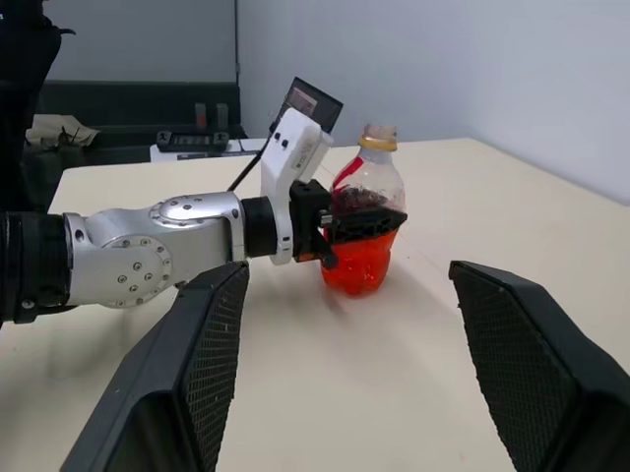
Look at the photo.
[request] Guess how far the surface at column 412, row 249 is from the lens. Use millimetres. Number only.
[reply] 420
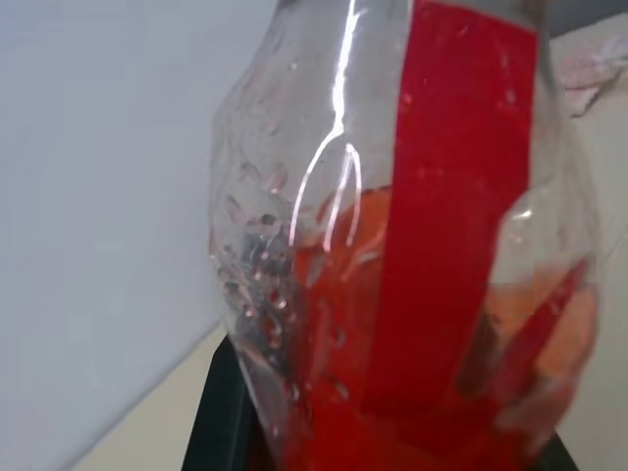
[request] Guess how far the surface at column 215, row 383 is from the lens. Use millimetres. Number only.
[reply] 68
